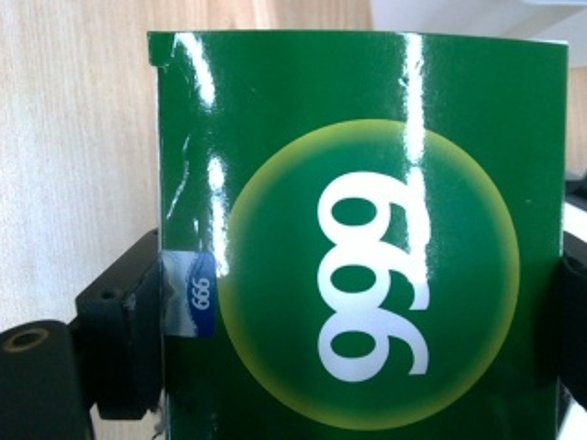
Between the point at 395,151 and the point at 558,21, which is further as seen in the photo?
the point at 558,21

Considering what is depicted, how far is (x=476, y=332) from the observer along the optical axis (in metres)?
0.075

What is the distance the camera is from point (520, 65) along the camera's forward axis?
0.070 meters

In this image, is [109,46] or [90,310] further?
[109,46]

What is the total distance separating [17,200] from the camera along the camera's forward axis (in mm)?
205

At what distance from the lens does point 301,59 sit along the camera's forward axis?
0.231ft

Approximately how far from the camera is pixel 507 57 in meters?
0.070

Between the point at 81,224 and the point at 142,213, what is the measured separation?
0.098ft

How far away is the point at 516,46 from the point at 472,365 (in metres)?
0.061

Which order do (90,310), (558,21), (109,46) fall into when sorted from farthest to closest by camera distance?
(109,46)
(558,21)
(90,310)

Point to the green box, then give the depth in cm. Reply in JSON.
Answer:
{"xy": [358, 239], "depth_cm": 7.3}

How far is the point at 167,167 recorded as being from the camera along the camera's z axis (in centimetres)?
7.4

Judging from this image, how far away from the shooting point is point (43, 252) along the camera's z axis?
0.207m

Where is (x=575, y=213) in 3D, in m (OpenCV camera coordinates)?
(0.172, -0.004, 0.231)

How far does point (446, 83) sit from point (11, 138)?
8.36 inches

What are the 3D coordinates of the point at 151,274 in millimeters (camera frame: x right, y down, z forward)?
(-26, 10, 75)

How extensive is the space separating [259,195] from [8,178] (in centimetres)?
18.7

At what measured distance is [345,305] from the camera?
75 millimetres
